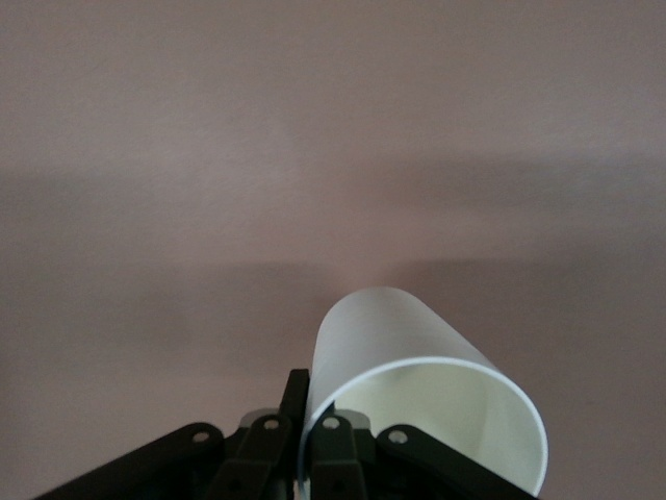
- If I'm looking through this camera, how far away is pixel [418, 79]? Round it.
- About 24cm.
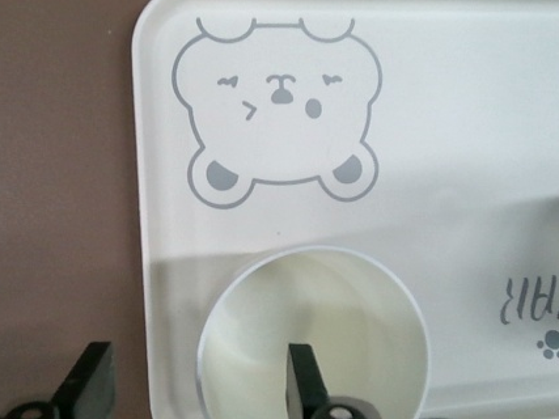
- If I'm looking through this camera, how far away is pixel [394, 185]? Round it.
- About 26cm.
